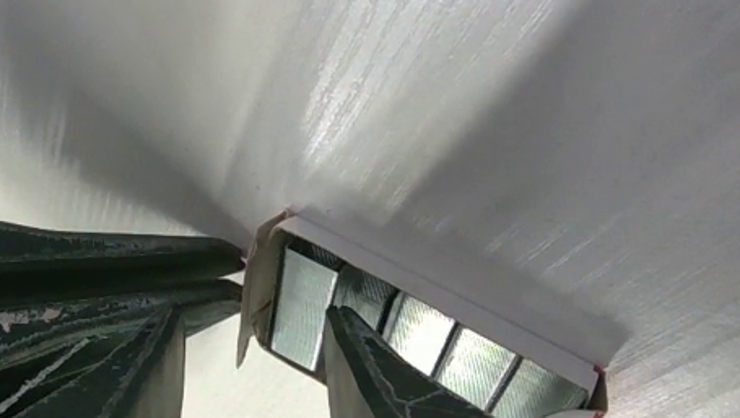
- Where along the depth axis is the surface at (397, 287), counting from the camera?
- 13.9 centimetres
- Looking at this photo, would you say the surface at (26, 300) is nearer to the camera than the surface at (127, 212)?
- Yep
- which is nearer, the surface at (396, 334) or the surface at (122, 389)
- The surface at (122, 389)
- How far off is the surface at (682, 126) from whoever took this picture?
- 10.2 centimetres
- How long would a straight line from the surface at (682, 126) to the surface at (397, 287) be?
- 5.8 centimetres
